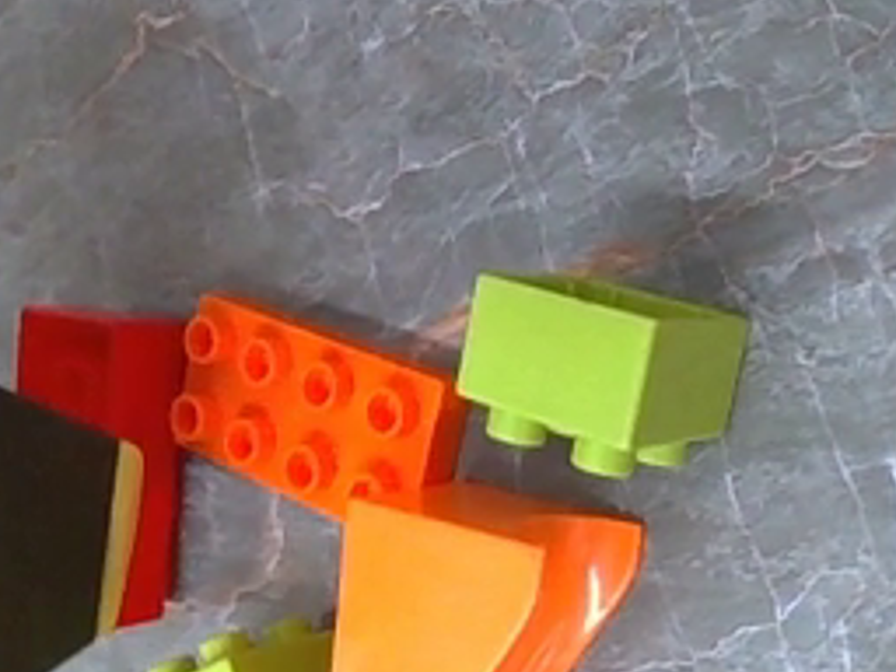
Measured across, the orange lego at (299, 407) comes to 0.03 meters.
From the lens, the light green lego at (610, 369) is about 0.19 meters away.
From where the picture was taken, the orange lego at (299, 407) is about 0.26 meters away.
